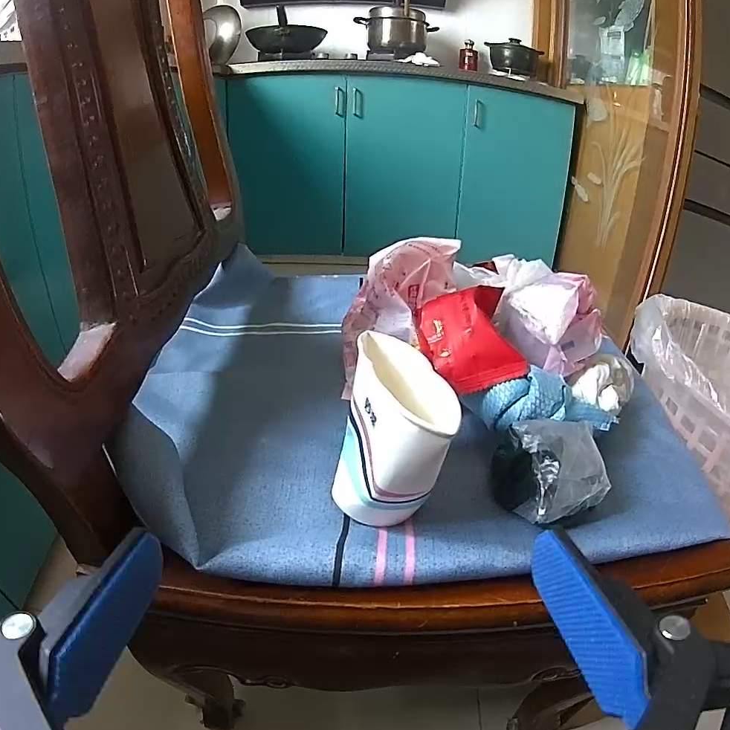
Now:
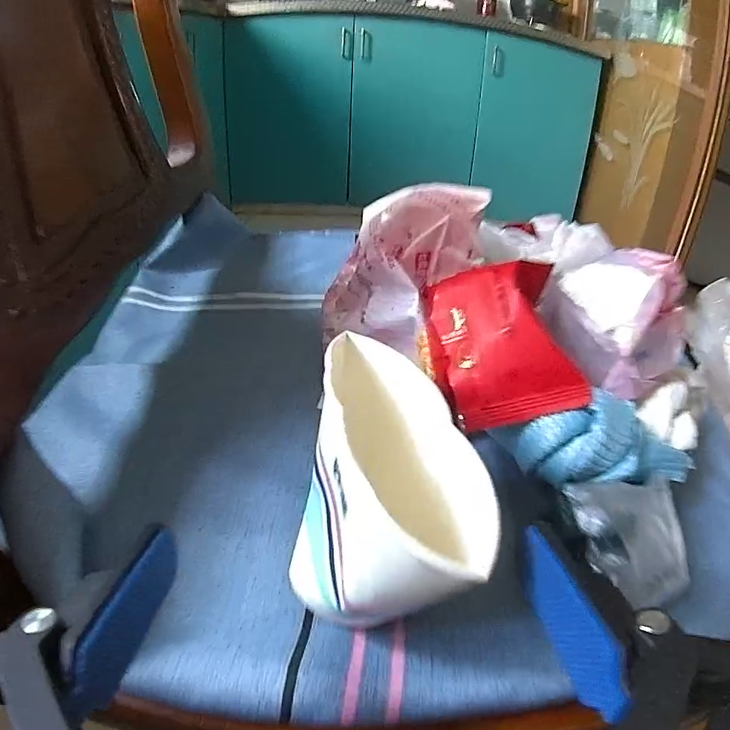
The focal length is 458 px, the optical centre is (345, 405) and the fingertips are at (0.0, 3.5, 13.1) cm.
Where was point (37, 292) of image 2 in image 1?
[143, 307]
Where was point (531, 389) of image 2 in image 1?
[488, 366]
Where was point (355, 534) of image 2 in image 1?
[381, 434]
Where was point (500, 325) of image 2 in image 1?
[465, 327]
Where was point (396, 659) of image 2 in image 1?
[409, 542]
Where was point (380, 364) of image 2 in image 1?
[391, 350]
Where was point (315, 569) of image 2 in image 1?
[352, 481]
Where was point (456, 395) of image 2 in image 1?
[439, 373]
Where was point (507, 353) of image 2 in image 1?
[470, 345]
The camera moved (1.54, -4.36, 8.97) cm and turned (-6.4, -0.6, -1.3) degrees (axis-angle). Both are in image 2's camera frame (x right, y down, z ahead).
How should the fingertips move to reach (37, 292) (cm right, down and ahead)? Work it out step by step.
In image 1: (143, 307)
Lens distortion: too large to triangulate
Depth by eye: about 16.6 cm
Right of the camera: about -13.7 cm
Down from the camera: about -5.0 cm
From the fingertips = (right, down, depth) - fingertips = (-13.7, -5.0, 16.6) - (0.0, 3.5, 13.1) = (-13.7, -8.5, 3.5) cm
If I closed now, would that point be between the fingertips? no
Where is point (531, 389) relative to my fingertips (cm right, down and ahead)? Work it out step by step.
In image 1: (488, 366)
Lens distortion: small
Without the rotation = (488, 366) rotated by (6.4, 0.6, 1.3) degrees = (497, 317)
Shift in y = 317 - 389 = -72 px
Pixels from centre = 317 - 405 = -88 px
Depth = (focal length * move down - pixels from centre * move ahead) / shift = (458 * (-4.36) - (-88) * 8.97) / (-72) = (-1996.88 - (-789.36)) / (-72) = -1207.52 / (-72) = 16.8 cm
Right of the camera: about 7.3 cm
Down from the camera: about -0.6 cm
From the fingertips = (right, down, depth) - fingertips = (7.3, -0.6, 16.8) - (0.0, 3.5, 13.1) = (7.3, -4.1, 3.7) cm
If I closed now, would that point be between the fingertips? no
